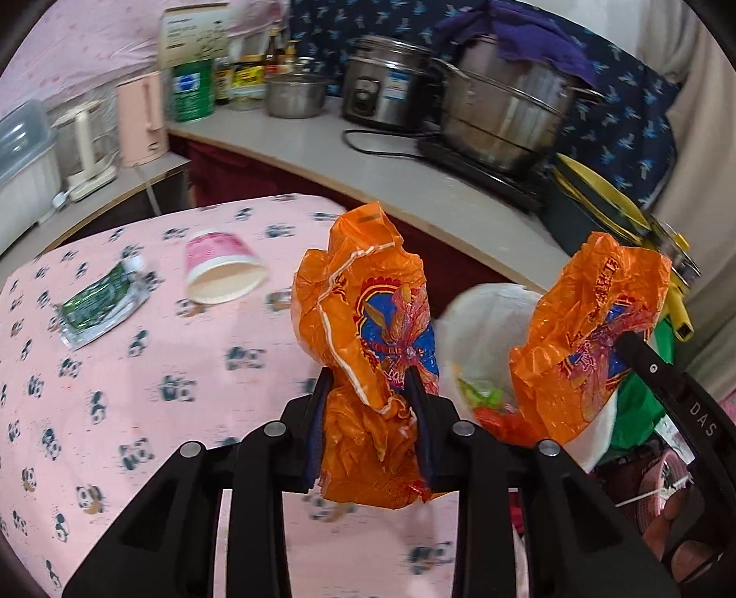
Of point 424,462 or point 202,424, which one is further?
point 202,424

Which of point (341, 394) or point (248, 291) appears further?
point (248, 291)

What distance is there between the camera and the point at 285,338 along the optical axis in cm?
26.3

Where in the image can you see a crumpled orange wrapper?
(368, 318)

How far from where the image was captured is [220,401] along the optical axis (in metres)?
0.21

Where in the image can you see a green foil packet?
(102, 304)

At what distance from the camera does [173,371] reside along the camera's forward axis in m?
0.21

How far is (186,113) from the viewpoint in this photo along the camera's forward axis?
0.57 metres

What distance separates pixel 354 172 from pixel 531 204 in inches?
13.24

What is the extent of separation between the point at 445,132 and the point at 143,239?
59.3 centimetres

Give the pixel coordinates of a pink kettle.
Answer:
[141, 116]

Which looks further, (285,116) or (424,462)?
(285,116)

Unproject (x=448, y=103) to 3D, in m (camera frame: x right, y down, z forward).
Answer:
(0.162, -0.397, 0.474)

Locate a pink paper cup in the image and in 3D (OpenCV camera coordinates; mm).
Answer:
(222, 272), at (-143, -26, 257)

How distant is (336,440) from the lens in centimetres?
9.1

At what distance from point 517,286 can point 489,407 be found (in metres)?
0.20

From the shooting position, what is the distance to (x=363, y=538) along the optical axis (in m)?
0.16

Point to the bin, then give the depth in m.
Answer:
(476, 313), 0.356 m

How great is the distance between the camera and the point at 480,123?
44.4 centimetres

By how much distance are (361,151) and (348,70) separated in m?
0.31

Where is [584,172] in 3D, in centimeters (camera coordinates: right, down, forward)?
(47.1, -27.5, 45.3)

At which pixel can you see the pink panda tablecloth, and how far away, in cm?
(133, 393), 18.9 cm

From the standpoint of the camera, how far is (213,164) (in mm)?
611
